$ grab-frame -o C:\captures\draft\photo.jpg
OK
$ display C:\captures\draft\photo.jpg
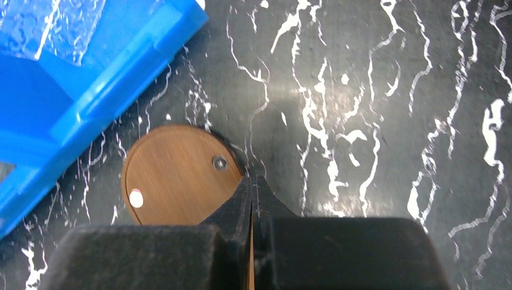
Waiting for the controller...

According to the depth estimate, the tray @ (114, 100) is 19.4 centimeters from the camera.
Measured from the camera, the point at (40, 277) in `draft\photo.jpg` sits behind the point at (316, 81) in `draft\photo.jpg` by 4.8 centimeters.
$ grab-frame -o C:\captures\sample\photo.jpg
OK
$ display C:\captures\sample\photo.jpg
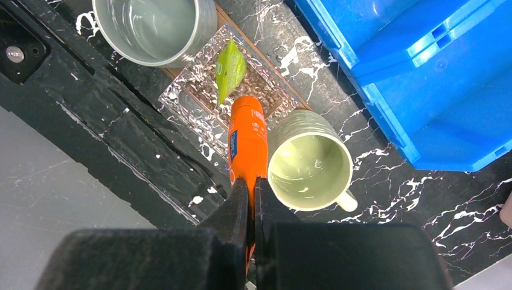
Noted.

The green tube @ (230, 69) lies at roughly 18.2 centimeters from the camera.
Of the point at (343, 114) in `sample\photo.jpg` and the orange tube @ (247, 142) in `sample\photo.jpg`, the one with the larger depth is the point at (343, 114) in `sample\photo.jpg`.
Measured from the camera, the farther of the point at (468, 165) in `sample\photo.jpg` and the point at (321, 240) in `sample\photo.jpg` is the point at (468, 165) in `sample\photo.jpg`.
